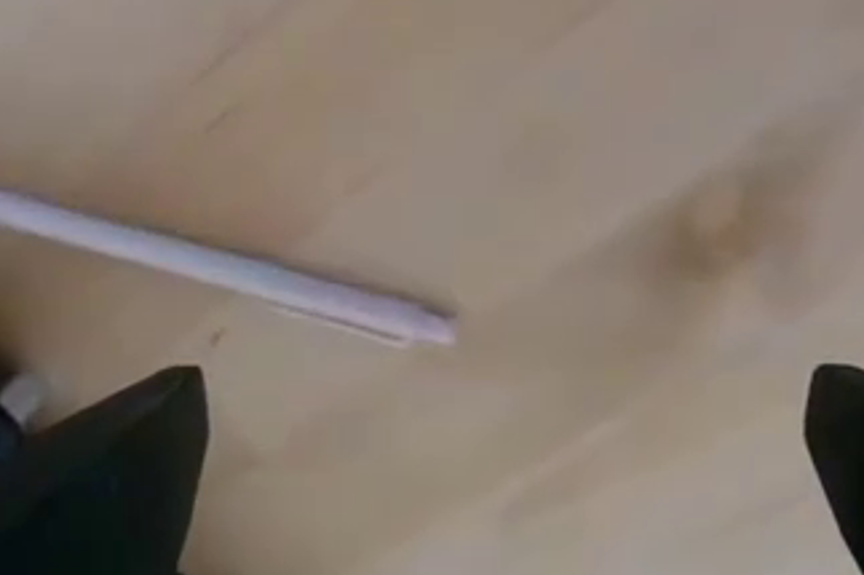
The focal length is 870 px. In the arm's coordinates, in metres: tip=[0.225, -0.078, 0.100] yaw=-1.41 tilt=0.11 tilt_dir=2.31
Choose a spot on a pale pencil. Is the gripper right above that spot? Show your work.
Pale pencil: at (199, 271)
Where the gripper would land: (505, 153)
Gap right in the picture ≈ -0.083 m
Gap up in the picture ≈ -0.035 m
Picture right, in the arm's axes = (cos(yaw), sin(yaw)) = (cos(-1.41), sin(-1.41)) = (0.160, -0.987)
Picture up, in the arm's axes = (-sin(yaw), cos(yaw)) = (0.987, 0.160)
Move = gap right × picture right + gap up × picture up = -0.083 × (0.160, -0.987) + (-0.035) × (0.987, 0.160) = (-0.048, 0.076) m
Target = tip + move = (0.225, -0.078) + (-0.048, 0.076) = (0.177, -0.002) m
Length of the move = √((-0.048)² + 0.076²) = 0.090 m
Lined up (within 0.02 m)? 0.090 ≥ 0.02, so no
